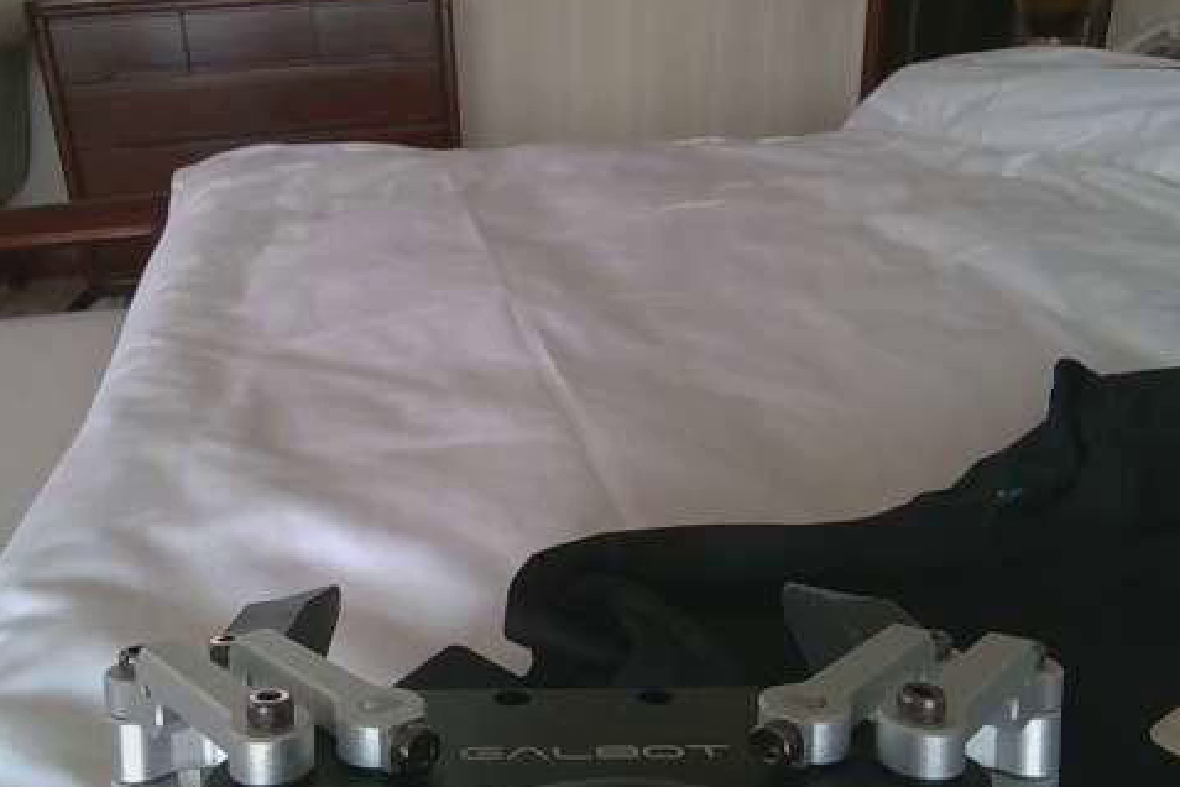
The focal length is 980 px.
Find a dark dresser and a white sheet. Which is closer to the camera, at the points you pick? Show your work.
Dark dresser: at (169, 77), depth: about 272.3 cm
White sheet: at (399, 369), depth: about 64.4 cm
Depths: 64.4 < 272.3
Closer to the camera: white sheet
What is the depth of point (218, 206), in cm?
116.4
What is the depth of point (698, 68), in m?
3.477
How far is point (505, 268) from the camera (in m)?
0.804
